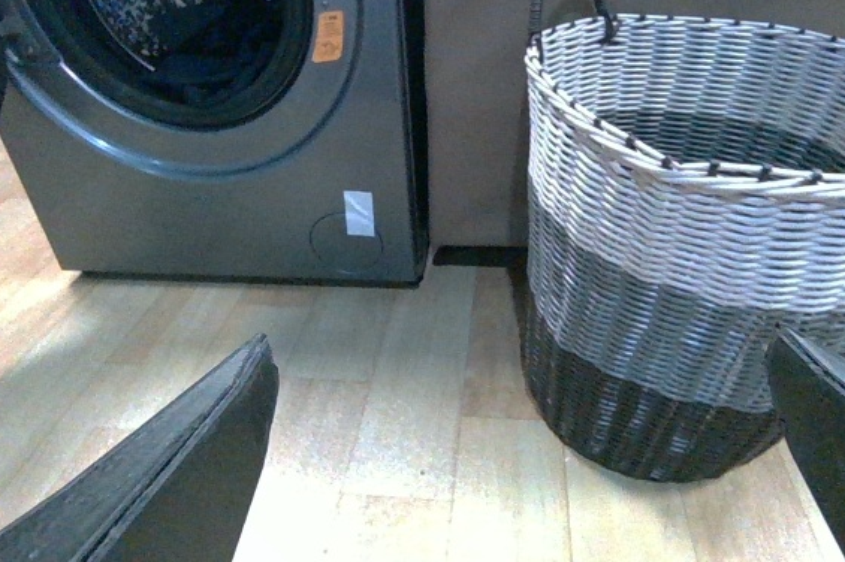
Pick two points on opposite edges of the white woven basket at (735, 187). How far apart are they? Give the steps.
Real size ~ 51.6 cm
Opposite edges: (727, 467), (731, 20)
Size in pixels = sqrt((731 - 727)**2 + (467 - 20)**2) = 447 px
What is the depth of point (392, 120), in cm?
80.4
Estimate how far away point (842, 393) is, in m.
0.08
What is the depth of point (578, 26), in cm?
68.5
